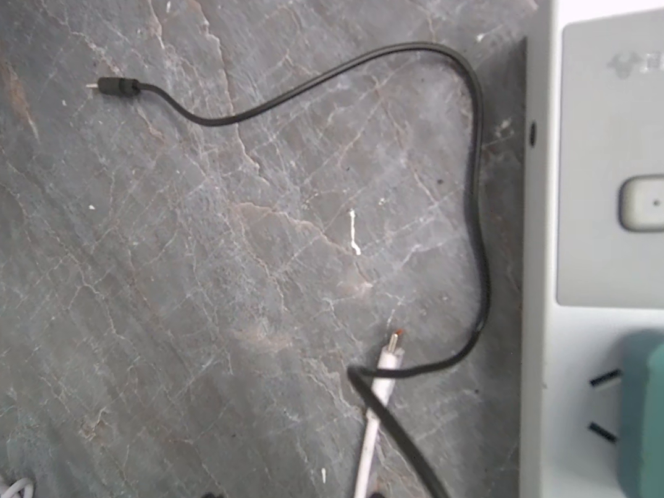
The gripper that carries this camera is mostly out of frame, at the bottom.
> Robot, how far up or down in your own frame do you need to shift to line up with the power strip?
8.6 centimeters up
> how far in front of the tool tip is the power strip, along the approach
4.4 centimeters
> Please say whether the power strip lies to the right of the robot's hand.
yes
